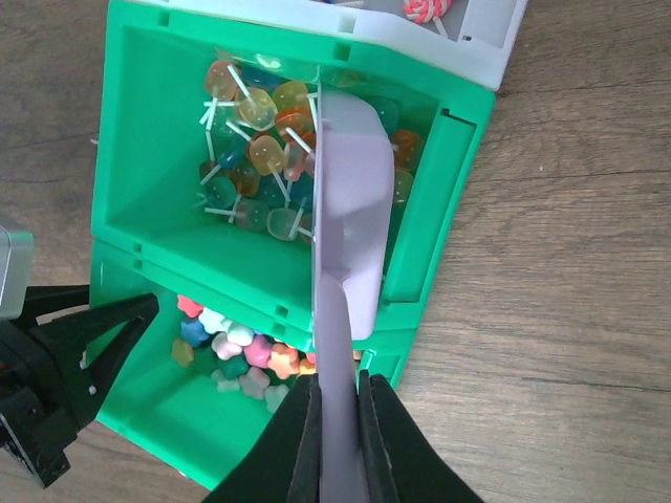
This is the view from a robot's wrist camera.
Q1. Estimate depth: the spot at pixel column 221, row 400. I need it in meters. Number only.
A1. 0.274

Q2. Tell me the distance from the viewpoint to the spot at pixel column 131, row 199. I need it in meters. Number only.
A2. 0.221

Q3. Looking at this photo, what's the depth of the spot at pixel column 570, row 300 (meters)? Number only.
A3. 0.215

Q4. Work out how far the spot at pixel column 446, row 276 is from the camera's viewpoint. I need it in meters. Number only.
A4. 0.237

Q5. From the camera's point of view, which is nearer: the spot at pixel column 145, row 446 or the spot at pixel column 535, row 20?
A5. spot at pixel column 535, row 20

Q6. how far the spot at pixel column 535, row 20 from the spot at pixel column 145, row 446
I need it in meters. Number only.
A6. 0.313

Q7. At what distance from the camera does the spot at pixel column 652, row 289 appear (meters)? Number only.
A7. 0.200

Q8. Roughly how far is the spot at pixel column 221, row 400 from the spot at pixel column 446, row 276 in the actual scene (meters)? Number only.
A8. 0.169

